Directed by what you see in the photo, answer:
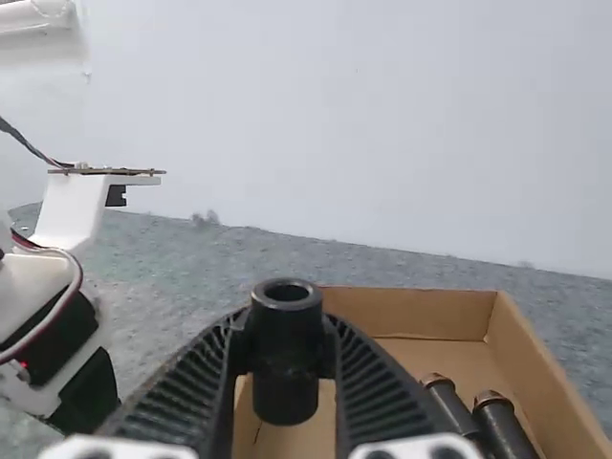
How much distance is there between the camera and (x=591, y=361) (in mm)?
286

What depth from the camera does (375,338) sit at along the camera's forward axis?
313 mm

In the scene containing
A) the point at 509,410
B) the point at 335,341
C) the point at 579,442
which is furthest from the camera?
the point at 509,410

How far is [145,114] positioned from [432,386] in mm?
490

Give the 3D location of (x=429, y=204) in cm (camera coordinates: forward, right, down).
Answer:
(45.0, 12.0, -2.7)

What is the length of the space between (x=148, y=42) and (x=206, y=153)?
14.6 cm

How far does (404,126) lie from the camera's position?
43.5 centimetres

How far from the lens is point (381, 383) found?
9.0 centimetres

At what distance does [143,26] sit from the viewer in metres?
0.519

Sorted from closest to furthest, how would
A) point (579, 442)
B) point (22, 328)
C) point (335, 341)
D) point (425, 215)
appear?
point (335, 341), point (22, 328), point (579, 442), point (425, 215)

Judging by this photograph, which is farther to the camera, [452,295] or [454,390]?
[452,295]

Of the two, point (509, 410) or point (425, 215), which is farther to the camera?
point (425, 215)

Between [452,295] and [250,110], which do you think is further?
[250,110]

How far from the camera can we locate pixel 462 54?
15.50 inches

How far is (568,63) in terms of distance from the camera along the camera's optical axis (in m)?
0.364

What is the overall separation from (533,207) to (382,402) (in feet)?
1.259

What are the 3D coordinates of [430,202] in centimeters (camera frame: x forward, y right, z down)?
(44.9, 12.0, -2.9)

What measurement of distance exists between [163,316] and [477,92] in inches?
13.39

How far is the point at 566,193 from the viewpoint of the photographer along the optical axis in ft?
1.300

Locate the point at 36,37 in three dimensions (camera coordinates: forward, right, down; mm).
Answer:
(594, -385, -266)

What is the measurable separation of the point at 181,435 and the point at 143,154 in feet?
1.864

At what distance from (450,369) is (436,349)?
0.022 meters

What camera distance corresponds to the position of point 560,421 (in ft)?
0.663
